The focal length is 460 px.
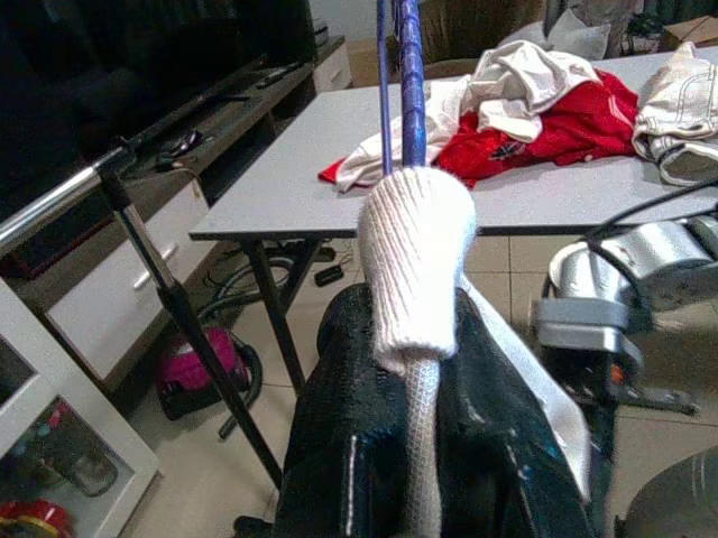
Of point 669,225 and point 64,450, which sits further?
point 64,450

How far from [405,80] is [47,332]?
0.976m

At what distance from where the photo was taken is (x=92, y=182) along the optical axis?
0.446 meters

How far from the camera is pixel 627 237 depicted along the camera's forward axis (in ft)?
1.031

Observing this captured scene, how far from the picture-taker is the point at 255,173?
2.794 feet

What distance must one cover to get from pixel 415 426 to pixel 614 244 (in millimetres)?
305

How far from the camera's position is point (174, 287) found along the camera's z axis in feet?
1.872

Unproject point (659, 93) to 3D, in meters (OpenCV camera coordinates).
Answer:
(0.440, -0.273, 0.661)

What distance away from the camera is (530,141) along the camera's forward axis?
0.671 metres

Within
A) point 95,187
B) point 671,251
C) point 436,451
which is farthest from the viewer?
point 95,187

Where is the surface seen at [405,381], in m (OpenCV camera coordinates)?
(0.006, 0.015, 0.064)

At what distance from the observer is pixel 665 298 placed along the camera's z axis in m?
0.323

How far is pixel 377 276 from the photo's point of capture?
7.0 centimetres

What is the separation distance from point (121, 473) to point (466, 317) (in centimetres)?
124.6

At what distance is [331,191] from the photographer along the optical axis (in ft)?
2.429

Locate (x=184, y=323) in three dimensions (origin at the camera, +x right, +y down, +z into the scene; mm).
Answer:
(-235, 62, 601)

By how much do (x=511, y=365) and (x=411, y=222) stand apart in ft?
0.089

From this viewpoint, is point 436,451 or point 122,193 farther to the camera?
point 122,193

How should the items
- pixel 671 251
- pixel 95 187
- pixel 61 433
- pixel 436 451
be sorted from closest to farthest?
1. pixel 436 451
2. pixel 671 251
3. pixel 95 187
4. pixel 61 433

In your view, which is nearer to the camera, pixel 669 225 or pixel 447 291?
pixel 447 291

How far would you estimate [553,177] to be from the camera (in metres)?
0.658

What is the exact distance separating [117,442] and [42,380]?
257 mm

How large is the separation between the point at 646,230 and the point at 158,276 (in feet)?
1.669
